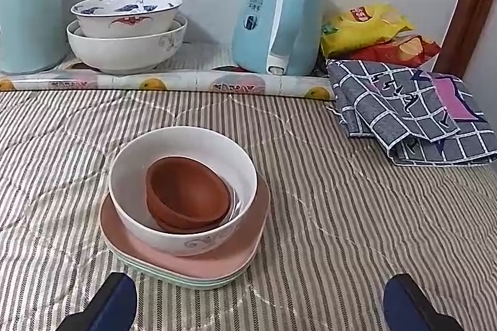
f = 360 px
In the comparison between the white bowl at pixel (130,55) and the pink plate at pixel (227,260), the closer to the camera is the pink plate.
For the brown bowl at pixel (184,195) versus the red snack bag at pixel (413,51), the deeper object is the red snack bag.
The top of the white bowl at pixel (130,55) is 8.1 cm above the table.
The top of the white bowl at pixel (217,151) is 7.3 cm above the table.
